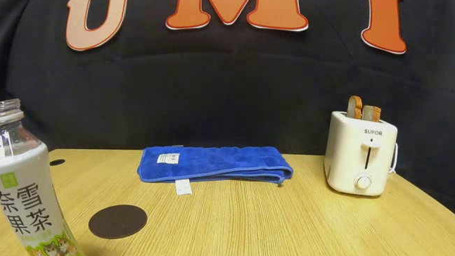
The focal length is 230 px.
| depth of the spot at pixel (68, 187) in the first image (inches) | 16 |
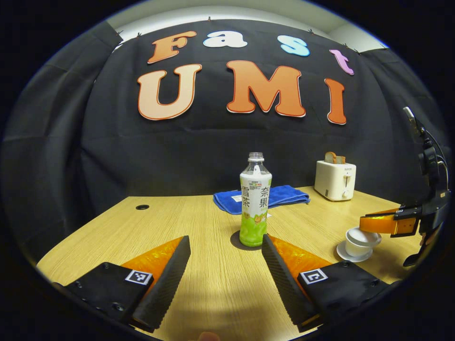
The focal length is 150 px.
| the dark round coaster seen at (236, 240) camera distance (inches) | 13 |
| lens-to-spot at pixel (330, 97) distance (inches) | 23 |
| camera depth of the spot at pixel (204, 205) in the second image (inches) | 22 |
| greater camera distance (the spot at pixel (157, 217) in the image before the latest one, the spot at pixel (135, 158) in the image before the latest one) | spot at pixel (135, 158) in the image before the latest one |
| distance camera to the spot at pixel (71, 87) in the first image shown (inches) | 24 |
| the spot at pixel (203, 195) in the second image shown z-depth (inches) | 27 |
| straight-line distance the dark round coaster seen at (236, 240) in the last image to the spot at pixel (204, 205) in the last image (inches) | 10 |
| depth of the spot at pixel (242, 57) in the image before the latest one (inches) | 22 |
